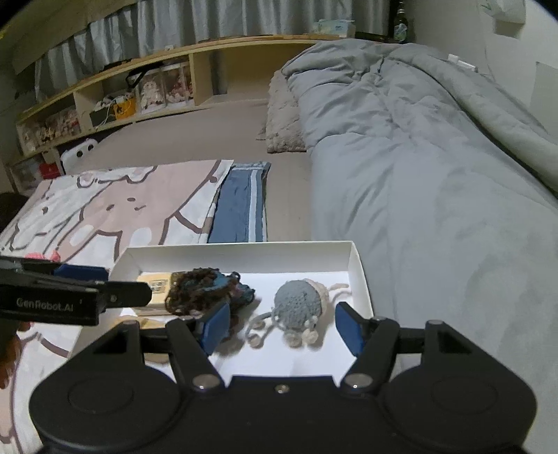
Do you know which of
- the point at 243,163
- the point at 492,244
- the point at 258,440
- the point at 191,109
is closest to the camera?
the point at 258,440

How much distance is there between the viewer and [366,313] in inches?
9.55

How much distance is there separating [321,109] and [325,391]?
57.6 centimetres

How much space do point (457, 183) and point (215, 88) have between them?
4.172ft

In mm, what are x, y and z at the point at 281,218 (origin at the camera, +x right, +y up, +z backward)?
(-5, 44, -463)

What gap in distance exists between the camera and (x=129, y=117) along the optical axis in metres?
1.012

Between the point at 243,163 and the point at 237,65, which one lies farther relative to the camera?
the point at 237,65

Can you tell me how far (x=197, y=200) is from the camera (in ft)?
1.511

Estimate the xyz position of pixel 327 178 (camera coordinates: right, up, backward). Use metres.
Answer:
(0.071, 0.105, -0.414)

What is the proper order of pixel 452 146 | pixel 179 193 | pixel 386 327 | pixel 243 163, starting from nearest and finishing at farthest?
pixel 386 327
pixel 452 146
pixel 179 193
pixel 243 163

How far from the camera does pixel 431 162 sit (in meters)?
0.292

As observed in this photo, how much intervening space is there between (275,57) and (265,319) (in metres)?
1.207

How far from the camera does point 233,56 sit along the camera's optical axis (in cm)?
101.6

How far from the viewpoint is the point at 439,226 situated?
22.2cm

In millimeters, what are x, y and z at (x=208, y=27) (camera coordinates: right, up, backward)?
(-382, 1081, -933)

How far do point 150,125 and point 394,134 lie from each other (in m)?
0.950

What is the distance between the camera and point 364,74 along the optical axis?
0.560 meters

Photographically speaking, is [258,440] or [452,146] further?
[452,146]

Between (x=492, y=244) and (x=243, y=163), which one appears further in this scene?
(x=243, y=163)

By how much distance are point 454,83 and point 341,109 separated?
0.280 metres

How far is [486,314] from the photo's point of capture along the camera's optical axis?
0.142 m

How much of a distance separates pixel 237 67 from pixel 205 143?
64.0cm

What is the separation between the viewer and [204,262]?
329mm
